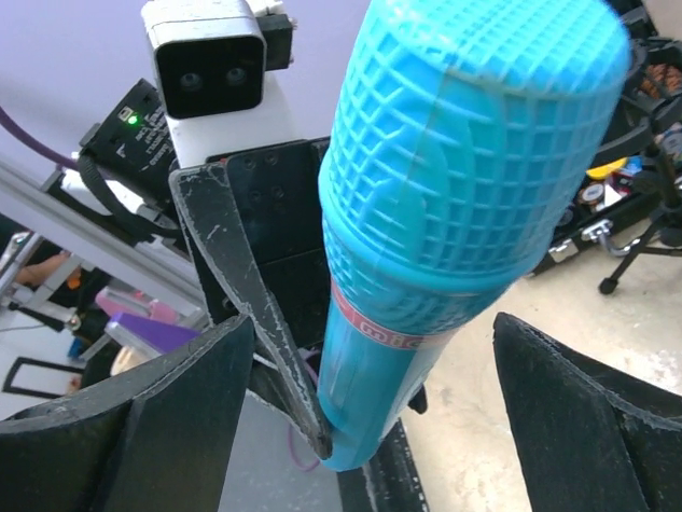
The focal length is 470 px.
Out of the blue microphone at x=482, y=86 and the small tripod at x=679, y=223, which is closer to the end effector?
That would be the blue microphone.

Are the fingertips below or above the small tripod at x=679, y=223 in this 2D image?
In the 2D image, the fingertips are below the small tripod at x=679, y=223.

